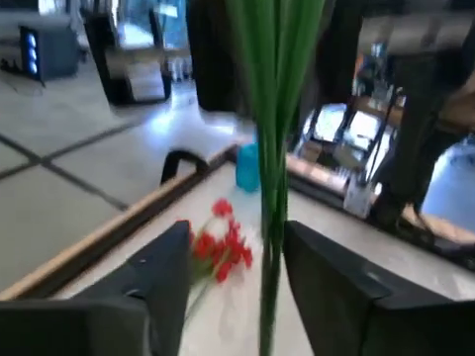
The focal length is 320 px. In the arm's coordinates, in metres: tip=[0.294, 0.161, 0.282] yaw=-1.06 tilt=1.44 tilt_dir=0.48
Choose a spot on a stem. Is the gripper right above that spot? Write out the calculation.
Stem: at (277, 197)
Where the gripper would land: (237, 236)
Offset right in the picture ≈ 0.007 m
Offset up in the picture ≈ -0.003 m
Picture right, in the arm's axes = (cos(yaw), sin(yaw)) = (cos(-1.06), sin(-1.06)) = (0.489, -0.872)
Picture up, in the arm's axes = (-sin(yaw), cos(yaw)) = (0.872, 0.489)
Move = offset right · picture right + offset up · picture up = 0.007 · (0.489, -0.872) + (-0.003) · (0.872, 0.489) = (0.001, -0.008) m
Goal = tip + move = (0.294, 0.161) + (0.001, -0.008) = (0.295, 0.153) m
Length of the move = √(0.001² + (-0.008)²) = 0.008 m
Lined up (within 0.02 m)? 0.008 < 0.02, so yes
